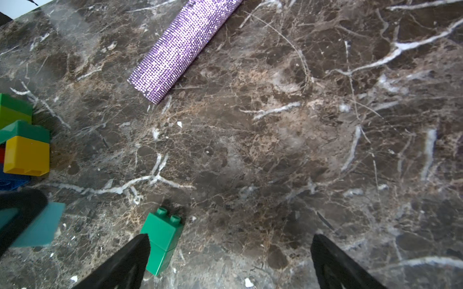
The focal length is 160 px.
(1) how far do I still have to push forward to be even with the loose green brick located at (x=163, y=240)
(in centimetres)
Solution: 3.2 centimetres
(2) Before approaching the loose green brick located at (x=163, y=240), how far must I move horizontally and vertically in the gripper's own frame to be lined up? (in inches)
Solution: 2.3 inches to the left / 1.8 inches down
